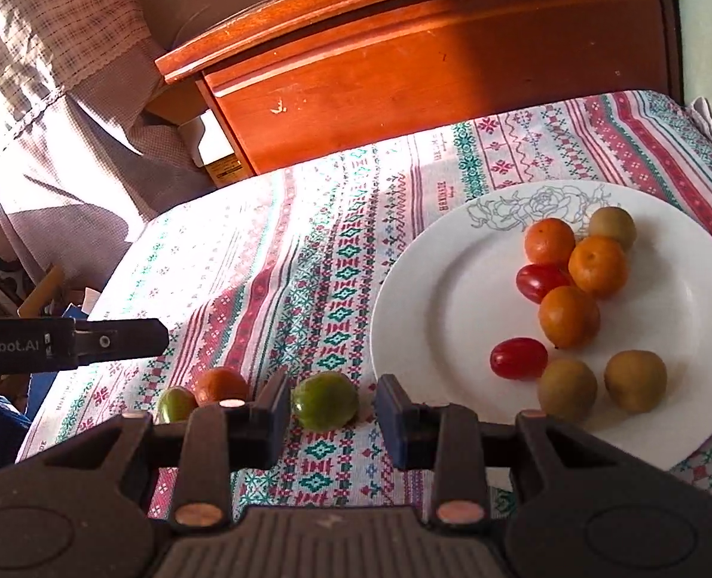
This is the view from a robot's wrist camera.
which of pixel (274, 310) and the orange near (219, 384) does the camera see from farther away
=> pixel (274, 310)
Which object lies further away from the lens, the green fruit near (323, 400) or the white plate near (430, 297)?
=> the white plate
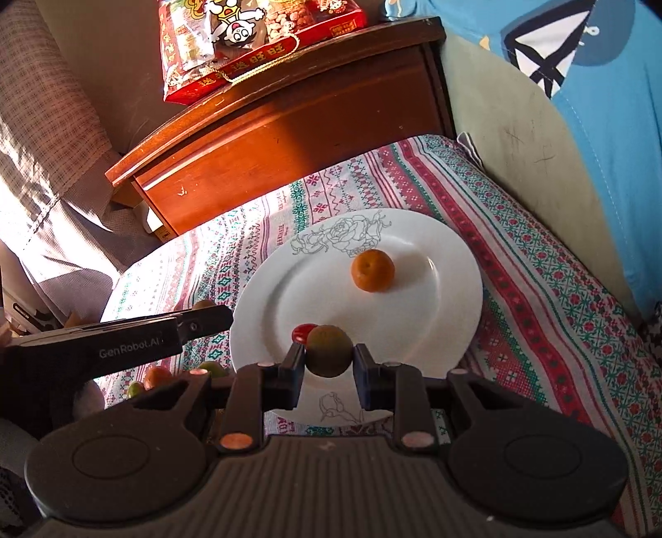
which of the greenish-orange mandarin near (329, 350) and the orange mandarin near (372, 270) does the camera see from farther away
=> the orange mandarin
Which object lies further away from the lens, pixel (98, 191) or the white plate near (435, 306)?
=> pixel (98, 191)
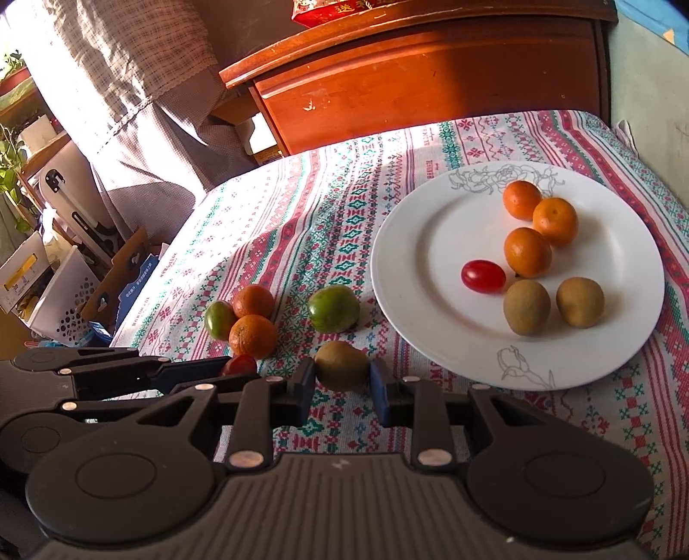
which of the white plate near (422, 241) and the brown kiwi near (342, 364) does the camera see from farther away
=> the white plate
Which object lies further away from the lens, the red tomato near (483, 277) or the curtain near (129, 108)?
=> the curtain
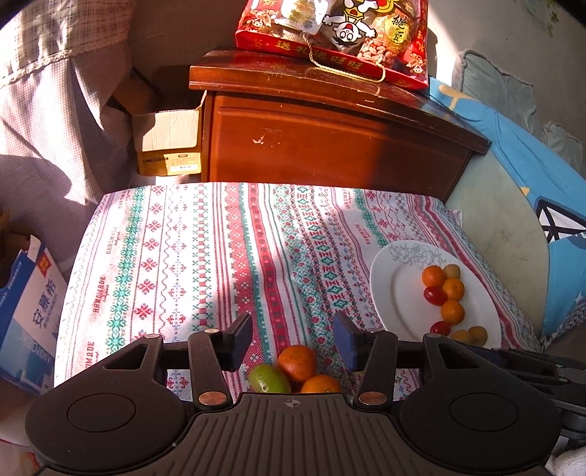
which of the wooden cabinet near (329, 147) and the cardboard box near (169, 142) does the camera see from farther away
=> the cardboard box
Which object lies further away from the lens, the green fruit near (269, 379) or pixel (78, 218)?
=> pixel (78, 218)
